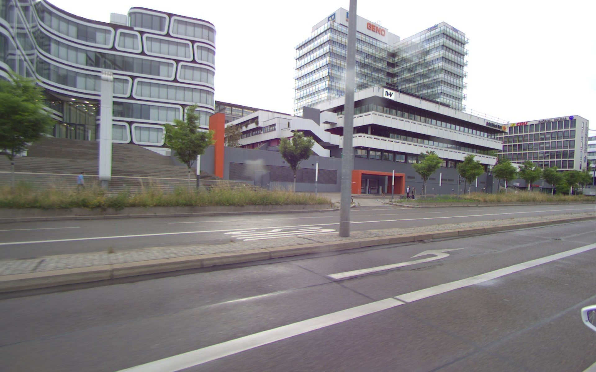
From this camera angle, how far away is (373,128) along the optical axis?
194ft

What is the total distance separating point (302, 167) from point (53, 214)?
35.7 m

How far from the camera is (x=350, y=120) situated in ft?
28.0

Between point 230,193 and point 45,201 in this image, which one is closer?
point 45,201

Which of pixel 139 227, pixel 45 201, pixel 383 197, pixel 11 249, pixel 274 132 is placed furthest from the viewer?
pixel 274 132

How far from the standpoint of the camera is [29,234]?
8.62 meters

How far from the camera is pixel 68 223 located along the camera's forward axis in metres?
11.3

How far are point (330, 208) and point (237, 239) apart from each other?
14918 millimetres

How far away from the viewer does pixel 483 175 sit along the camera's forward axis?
78.9 meters

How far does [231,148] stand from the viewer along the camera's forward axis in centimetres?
4053

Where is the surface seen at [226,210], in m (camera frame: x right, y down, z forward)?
(-4.31, 1.25, 17.76)

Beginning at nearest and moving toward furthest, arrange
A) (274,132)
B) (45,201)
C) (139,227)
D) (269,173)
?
1. (139,227)
2. (45,201)
3. (269,173)
4. (274,132)

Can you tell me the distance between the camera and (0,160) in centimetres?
2521

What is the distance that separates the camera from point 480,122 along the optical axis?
231 ft

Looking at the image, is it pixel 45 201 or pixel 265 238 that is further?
pixel 45 201

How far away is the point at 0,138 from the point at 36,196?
10.5ft

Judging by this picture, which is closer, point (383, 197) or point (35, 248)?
point (35, 248)

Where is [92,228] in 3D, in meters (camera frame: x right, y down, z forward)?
(-6.78, 1.27, 9.95)

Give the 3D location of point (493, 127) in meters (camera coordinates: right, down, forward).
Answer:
(47.47, -14.39, 75.22)

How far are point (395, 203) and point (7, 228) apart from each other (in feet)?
87.6

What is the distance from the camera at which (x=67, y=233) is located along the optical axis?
8.90 metres

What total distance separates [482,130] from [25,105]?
8402 cm

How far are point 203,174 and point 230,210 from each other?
17139 millimetres
